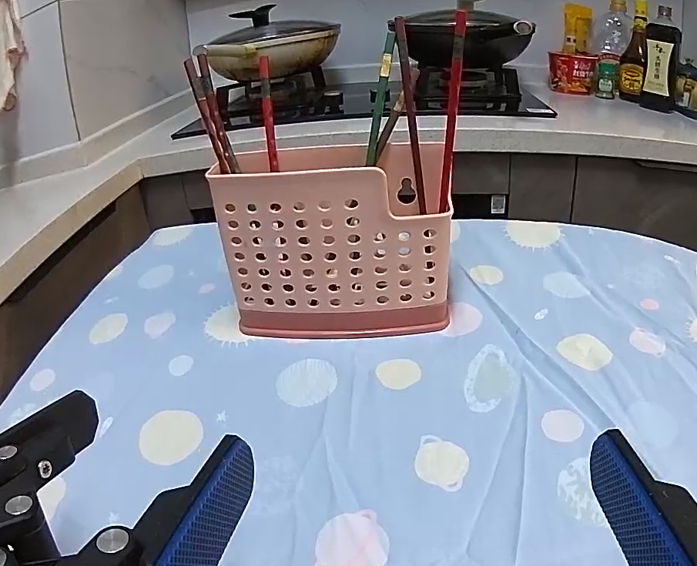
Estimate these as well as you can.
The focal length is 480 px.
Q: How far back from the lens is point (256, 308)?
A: I'd say 16.0 inches.
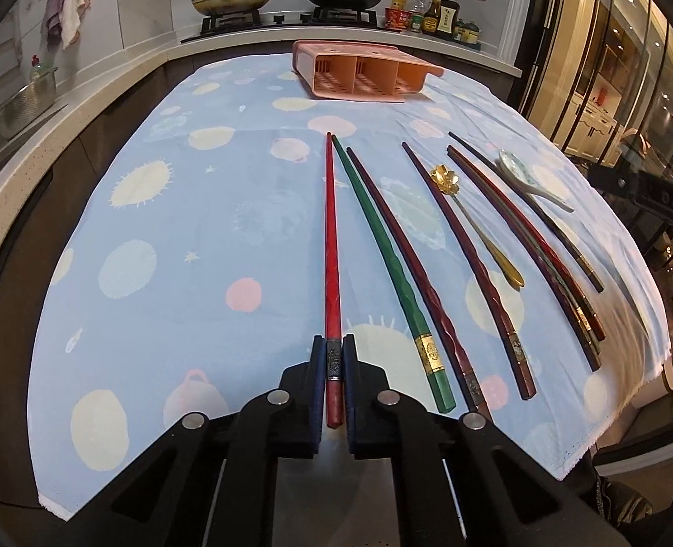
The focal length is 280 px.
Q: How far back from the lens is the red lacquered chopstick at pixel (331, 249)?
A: I'd say 6.3 inches.
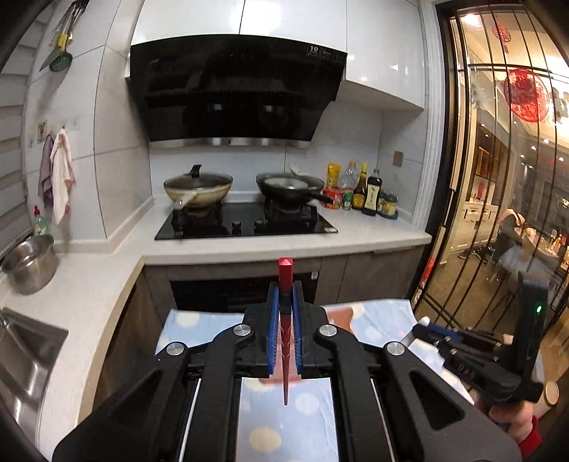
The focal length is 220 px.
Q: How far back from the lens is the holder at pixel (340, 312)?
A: I'd say 15.6 inches.
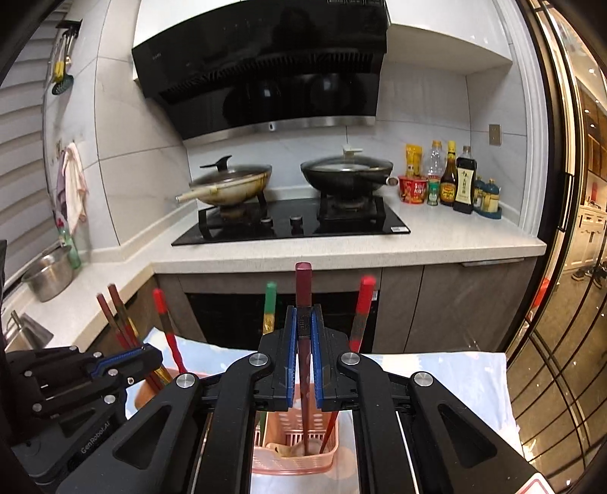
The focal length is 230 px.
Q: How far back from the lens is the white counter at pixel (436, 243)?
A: I'd say 22.3 inches.
